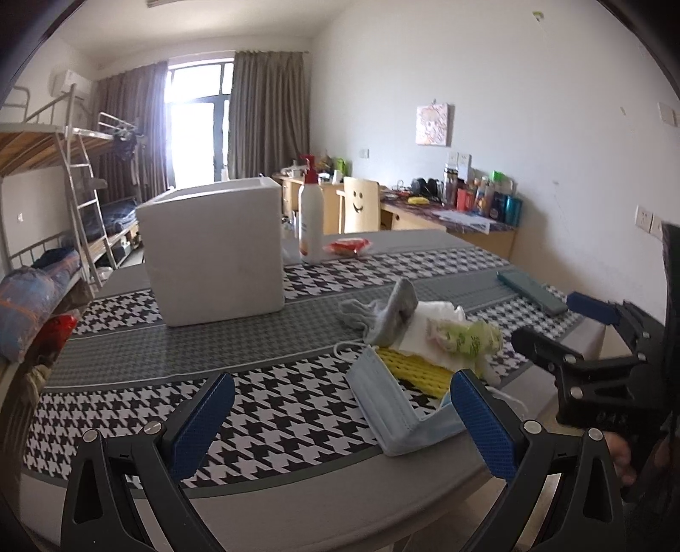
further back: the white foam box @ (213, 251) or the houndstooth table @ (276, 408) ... The white foam box.
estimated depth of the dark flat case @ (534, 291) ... 40 cm.
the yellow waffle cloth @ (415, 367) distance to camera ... 24 cm.
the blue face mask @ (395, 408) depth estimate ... 17 cm.
